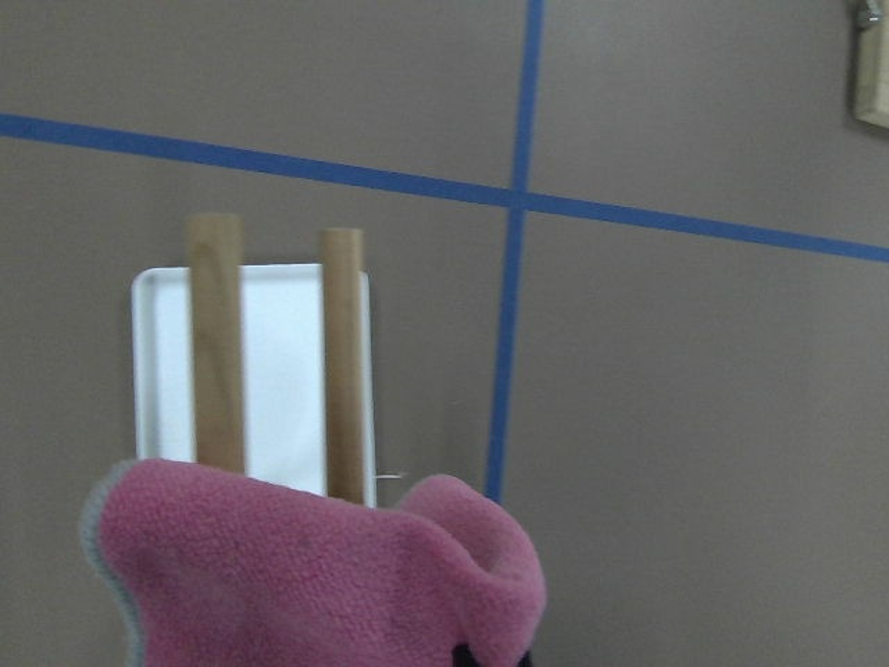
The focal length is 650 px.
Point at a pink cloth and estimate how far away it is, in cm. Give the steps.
Location: (232, 570)
Endpoints: (93, 562), (538, 562)
Size in the image = 538 - 93 = 445 px
True size: about 9.9 cm
Distance from the camera = focal length * true size / size in the image = 650 * 9.9 / 445 = 14.5 cm
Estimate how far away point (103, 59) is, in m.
0.293
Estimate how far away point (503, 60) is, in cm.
35.4
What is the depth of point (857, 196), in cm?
43.3
